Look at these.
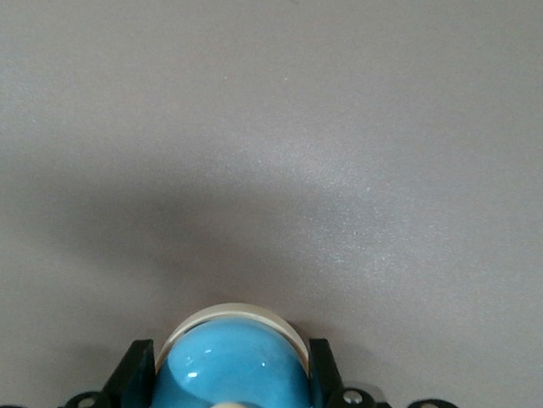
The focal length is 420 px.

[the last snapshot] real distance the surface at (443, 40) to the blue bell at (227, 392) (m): 0.157
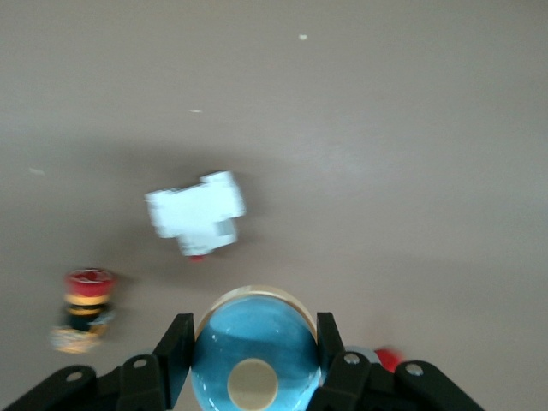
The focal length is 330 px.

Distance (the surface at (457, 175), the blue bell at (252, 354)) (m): 0.313
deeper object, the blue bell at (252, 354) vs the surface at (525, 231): surface at (525, 231)
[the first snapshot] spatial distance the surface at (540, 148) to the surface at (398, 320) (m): 0.091
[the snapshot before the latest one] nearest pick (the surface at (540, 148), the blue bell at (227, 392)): blue bell at (227, 392)
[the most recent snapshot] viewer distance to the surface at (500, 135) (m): 0.348
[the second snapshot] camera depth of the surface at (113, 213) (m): 0.333
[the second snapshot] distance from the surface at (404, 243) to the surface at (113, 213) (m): 0.305
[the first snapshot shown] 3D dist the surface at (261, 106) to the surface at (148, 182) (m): 0.055
